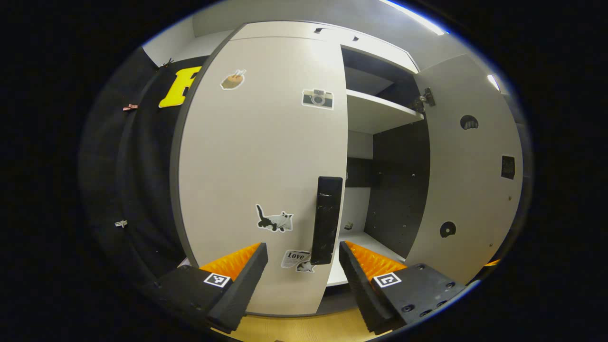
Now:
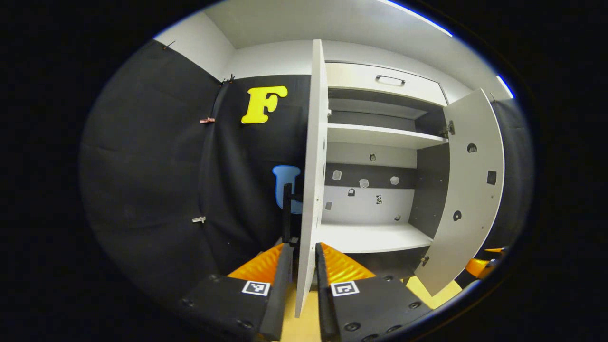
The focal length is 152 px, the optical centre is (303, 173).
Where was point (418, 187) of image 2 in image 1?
[376, 185]
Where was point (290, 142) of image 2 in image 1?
hidden
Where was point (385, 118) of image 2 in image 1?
hidden
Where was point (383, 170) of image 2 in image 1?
hidden
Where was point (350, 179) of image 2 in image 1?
hidden
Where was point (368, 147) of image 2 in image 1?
hidden
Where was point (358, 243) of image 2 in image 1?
hidden
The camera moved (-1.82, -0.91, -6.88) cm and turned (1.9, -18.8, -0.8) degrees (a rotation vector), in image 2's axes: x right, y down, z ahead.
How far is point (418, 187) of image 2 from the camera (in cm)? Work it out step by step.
In image 1: (376, 185)
Lens distortion: too large to triangulate
Estimated depth ≈ 58.7 cm
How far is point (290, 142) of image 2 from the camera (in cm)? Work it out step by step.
In image 1: hidden, so can't triangulate
Estimated depth ≈ 82.7 cm
